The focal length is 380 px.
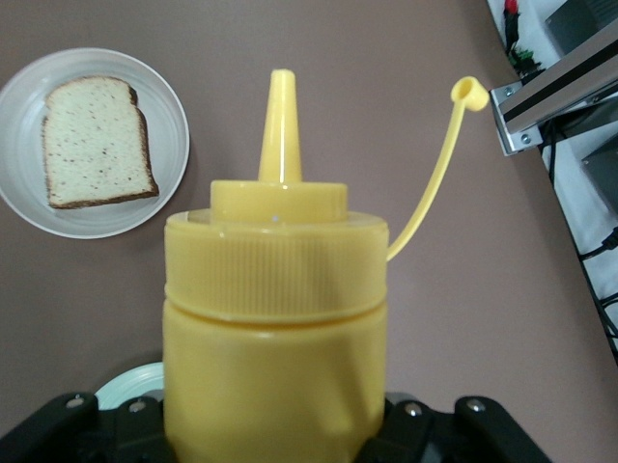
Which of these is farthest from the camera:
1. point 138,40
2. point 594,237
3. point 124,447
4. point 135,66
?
point 594,237

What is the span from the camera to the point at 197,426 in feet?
0.270

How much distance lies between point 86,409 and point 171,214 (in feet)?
1.052

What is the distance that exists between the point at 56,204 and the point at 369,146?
0.336 m

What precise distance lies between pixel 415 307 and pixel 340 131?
0.216 metres

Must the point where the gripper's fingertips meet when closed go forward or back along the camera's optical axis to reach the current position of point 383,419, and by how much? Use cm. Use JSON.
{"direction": "back", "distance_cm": 6.0}

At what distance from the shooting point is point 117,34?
0.409 metres

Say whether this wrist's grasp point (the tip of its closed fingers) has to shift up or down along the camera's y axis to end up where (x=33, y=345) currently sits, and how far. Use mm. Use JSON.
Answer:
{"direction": "down", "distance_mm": 55}

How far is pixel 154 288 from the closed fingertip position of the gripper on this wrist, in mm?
277

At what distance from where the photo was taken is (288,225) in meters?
0.074

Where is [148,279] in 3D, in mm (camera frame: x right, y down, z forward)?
(-172, 49, 393)

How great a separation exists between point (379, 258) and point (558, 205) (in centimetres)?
44.3

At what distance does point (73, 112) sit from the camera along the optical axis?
0.384m

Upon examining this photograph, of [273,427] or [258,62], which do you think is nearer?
[273,427]

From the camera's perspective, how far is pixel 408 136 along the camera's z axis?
0.431 meters

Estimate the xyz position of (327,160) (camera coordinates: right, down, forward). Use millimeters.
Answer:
(18, -82, 421)

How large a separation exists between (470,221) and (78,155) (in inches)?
17.02

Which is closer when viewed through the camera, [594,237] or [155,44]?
[155,44]

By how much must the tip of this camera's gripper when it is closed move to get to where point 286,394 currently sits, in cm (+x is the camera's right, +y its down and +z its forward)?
(0.6, -2.9, -9.3)

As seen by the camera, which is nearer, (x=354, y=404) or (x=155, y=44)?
(x=354, y=404)

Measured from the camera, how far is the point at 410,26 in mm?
441

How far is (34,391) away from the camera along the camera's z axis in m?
0.375

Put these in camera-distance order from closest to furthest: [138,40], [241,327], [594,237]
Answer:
[241,327], [138,40], [594,237]

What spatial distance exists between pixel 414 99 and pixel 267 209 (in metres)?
0.411

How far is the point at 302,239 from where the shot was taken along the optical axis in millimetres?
69

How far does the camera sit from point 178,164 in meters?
0.391

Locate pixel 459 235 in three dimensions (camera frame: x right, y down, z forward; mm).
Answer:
(170, 3, 429)
